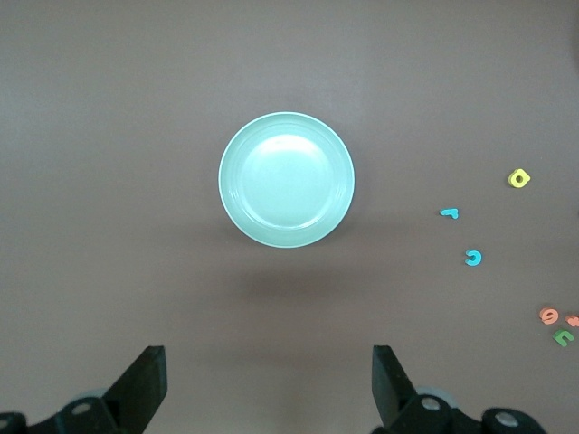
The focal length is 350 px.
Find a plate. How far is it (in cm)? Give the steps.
Pixel: (286, 169)
Edges: (219, 179), (354, 179)
Size in the image = 354 − 219 = 135 px
True size ≈ 19.7 cm
Depth = focal length × true size ÷ size in the image = 350 × 19.7 ÷ 135 = 51.1 cm
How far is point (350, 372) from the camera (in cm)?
59.0
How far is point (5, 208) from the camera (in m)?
0.553
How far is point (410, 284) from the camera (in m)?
0.560
